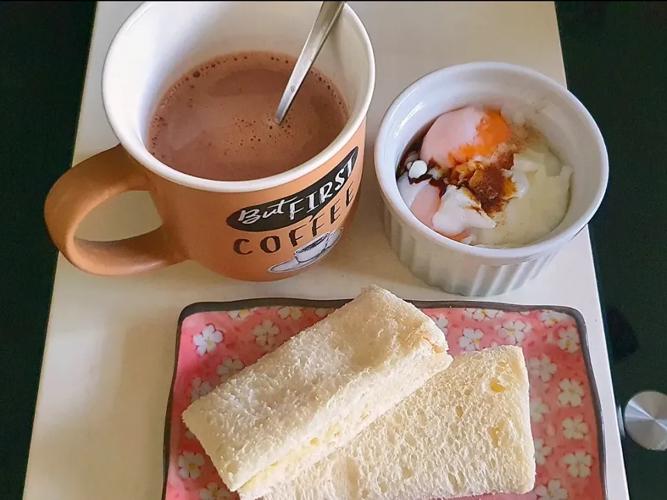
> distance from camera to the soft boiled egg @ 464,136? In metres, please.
0.438 m
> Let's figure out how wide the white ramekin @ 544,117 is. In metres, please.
0.093 m
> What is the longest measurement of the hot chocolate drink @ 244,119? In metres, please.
0.079 m
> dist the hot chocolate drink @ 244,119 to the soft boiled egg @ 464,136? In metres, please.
0.092 m
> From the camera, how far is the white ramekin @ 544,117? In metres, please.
0.437 m
